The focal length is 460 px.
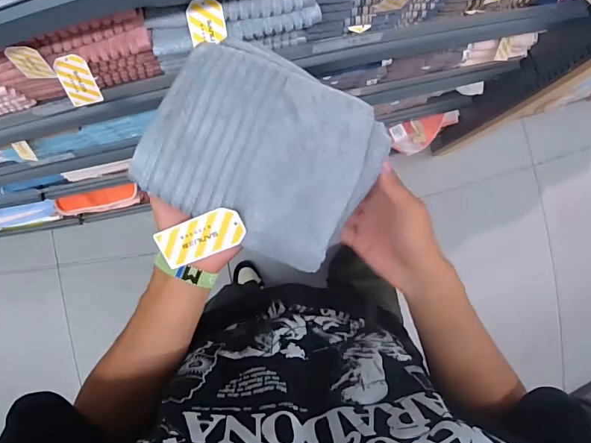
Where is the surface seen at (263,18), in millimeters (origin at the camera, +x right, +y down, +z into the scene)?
(-31, -216, 456)

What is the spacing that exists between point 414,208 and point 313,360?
6.58 inches

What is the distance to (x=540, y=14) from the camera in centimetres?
61.3

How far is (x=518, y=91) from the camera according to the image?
940 millimetres

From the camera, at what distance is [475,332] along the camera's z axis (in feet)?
1.367

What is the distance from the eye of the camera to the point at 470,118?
48.08 inches

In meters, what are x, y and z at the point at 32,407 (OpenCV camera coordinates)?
(-0.232, 0.186, 0.353)

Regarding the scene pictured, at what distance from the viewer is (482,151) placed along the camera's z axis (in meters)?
1.516

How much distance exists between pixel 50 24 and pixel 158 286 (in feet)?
0.910

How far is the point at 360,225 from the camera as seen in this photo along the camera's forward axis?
1.604ft

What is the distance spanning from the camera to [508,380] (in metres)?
0.408

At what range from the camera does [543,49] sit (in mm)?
826

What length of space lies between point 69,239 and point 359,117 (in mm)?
1265

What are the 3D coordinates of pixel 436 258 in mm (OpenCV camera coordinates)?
(136, 39, 430)

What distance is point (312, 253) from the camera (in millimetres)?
418
